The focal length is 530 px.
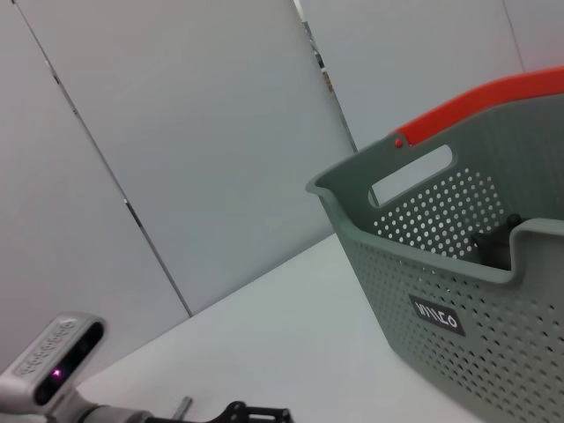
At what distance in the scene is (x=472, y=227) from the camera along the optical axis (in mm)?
596

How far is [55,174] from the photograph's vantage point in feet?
2.582

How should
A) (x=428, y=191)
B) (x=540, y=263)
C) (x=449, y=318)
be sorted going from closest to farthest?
(x=540, y=263) < (x=449, y=318) < (x=428, y=191)

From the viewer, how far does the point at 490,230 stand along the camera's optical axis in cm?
60.0

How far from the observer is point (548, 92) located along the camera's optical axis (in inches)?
20.39

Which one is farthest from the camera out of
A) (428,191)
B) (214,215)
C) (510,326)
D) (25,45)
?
(214,215)

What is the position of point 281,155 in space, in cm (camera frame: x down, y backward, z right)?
(-9.8, -90.4, -1.1)

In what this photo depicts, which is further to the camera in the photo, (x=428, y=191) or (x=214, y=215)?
(x=214, y=215)

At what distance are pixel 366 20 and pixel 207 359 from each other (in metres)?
0.515

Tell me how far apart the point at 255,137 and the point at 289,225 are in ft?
0.531

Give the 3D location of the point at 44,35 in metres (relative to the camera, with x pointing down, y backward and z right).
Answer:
(-0.252, -0.764, -0.345)

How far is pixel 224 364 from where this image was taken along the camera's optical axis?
0.676 m

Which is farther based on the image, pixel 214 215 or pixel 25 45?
pixel 214 215

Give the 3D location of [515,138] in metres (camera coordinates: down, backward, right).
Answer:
(-0.079, -0.568, 0.240)

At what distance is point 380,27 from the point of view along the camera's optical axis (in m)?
0.737

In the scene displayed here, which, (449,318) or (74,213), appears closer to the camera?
(449,318)

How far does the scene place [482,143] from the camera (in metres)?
0.583

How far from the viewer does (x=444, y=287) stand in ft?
1.159

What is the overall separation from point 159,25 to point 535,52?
20.98 inches

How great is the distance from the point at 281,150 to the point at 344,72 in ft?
0.532

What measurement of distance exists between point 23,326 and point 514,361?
70.7 centimetres

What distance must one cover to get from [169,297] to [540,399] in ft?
2.095

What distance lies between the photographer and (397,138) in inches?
22.10
